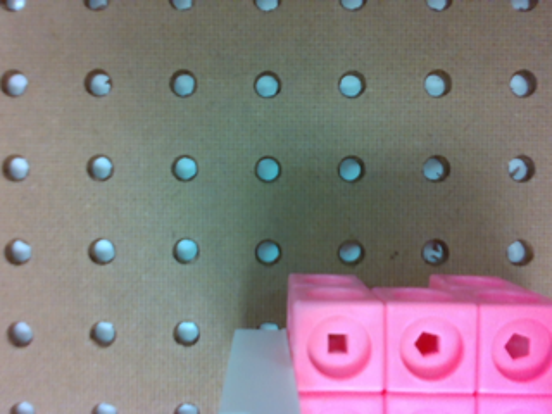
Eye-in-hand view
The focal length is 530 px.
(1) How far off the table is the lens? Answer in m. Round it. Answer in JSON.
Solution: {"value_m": 0.16}
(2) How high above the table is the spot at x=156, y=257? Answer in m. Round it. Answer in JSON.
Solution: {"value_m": 0.00}
